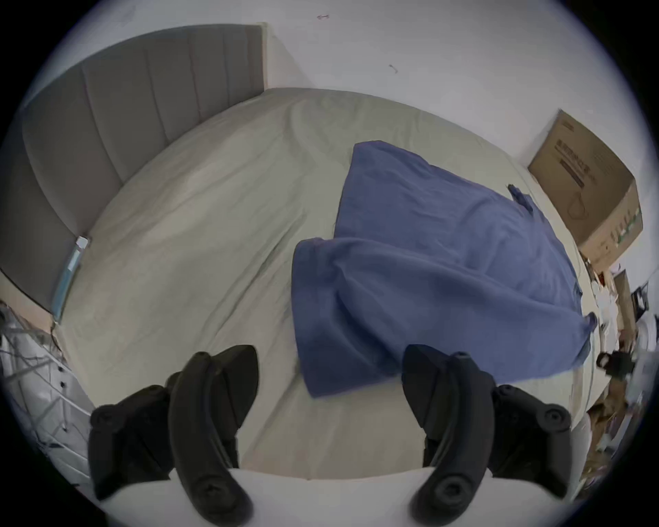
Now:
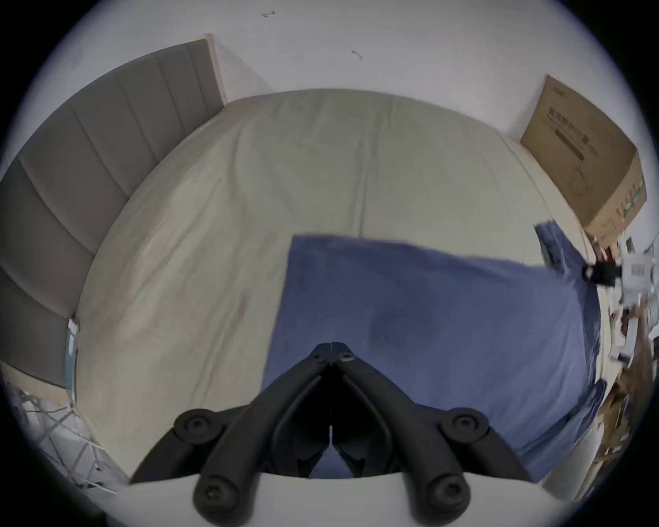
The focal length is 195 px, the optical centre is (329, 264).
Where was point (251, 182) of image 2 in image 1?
[307, 142]
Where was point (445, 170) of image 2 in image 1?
[461, 167]
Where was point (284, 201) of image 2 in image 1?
[338, 158]
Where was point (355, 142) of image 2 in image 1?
[390, 134]
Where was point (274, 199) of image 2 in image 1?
[329, 155]
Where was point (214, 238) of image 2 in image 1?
[275, 171]
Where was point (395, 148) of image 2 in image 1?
[422, 145]
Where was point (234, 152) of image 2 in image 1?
[287, 122]
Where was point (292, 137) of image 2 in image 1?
[338, 121]
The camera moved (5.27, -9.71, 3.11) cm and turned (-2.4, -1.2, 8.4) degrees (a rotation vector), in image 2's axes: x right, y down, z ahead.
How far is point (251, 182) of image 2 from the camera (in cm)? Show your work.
Same point in image 1: (307, 142)
Lens distortion: too large to triangulate
Estimated depth ≈ 26.1 cm
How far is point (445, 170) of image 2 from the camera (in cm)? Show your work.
Same point in image 1: (461, 167)
Lens distortion: too large to triangulate
Estimated depth ≈ 28.3 cm
